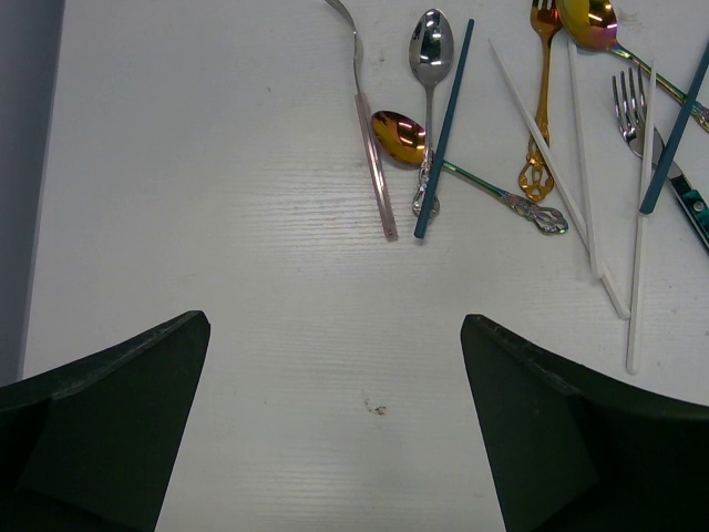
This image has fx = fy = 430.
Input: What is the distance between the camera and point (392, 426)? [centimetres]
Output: About 30.5 centimetres from the camera.
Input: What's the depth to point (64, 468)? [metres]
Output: 0.076 metres or so.
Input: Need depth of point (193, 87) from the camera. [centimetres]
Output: Roughly 36.1 centimetres from the viewpoint.
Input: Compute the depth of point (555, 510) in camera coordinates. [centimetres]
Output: Its depth is about 8.3 centimetres.
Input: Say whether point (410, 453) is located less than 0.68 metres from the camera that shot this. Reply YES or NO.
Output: YES
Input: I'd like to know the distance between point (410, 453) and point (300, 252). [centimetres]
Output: The distance is about 16.6 centimetres.
